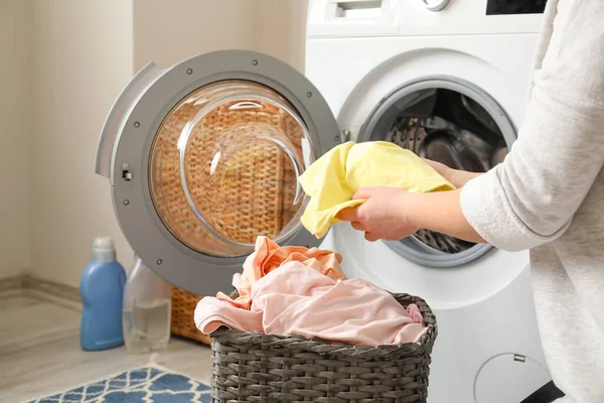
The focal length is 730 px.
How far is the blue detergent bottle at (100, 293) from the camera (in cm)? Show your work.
Edges: (102, 236), (102, 350)
True span ≈ 32.0 cm
Span in pixels = 350 − 236 = 114 px
Distance = focal length × true span / span in pixels = 730 × 32.0 / 114 = 204.9 cm
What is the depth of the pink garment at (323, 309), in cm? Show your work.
Edges: (193, 312), (425, 329)
True span ≈ 34.9 cm
Span in pixels = √((425 − 193)² + (329 − 312)²) = 233 px
Distance = focal length × true span / span in pixels = 730 × 34.9 / 233 = 109.3 cm
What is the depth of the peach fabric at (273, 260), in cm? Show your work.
Edges: (216, 296), (341, 256)
True span ≈ 23.0 cm
Span in pixels = √((341 − 216)² + (296 − 256)²) = 131 px
Distance = focal length × true span / span in pixels = 730 × 23.0 / 131 = 128.2 cm
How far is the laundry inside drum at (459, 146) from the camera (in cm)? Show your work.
Edges: (445, 88), (445, 253)
True span ≈ 34.7 cm
Span in pixels = 253 − 88 = 165 px
Distance = focal length × true span / span in pixels = 730 × 34.7 / 165 = 153.5 cm
